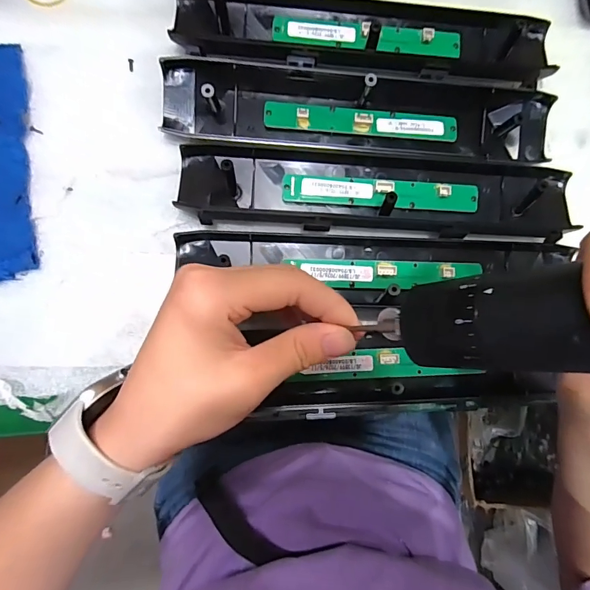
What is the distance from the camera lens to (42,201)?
282 millimetres

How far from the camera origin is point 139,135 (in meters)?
0.293

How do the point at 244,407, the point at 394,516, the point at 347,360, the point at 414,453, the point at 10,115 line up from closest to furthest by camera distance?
1. the point at 244,407
2. the point at 347,360
3. the point at 10,115
4. the point at 394,516
5. the point at 414,453

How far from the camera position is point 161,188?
286 millimetres

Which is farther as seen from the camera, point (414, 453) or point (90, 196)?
point (414, 453)

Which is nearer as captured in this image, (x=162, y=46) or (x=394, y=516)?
(x=162, y=46)

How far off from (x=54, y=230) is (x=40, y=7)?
0.162 metres

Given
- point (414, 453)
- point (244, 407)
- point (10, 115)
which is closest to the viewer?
point (244, 407)

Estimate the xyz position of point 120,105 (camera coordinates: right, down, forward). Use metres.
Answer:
(-0.121, -0.132, 0.296)

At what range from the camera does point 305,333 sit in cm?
18.6

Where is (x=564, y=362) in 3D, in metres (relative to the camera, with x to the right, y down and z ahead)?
(0.079, 0.020, 0.111)

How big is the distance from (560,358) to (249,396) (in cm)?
12.2

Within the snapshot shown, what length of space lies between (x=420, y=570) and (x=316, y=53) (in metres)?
0.354

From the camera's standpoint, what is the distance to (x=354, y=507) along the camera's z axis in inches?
13.45

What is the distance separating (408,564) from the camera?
0.839 ft

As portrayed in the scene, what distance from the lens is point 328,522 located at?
32.8 centimetres

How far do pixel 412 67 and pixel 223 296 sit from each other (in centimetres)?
22.5

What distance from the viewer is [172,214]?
0.924 ft

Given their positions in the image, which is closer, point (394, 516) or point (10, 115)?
point (10, 115)

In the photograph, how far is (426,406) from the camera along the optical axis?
0.269 m

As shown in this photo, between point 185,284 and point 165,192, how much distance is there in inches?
5.61

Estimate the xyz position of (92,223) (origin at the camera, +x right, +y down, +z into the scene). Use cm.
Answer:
(-13.5, -4.7, 28.1)

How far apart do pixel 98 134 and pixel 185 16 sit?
105 mm
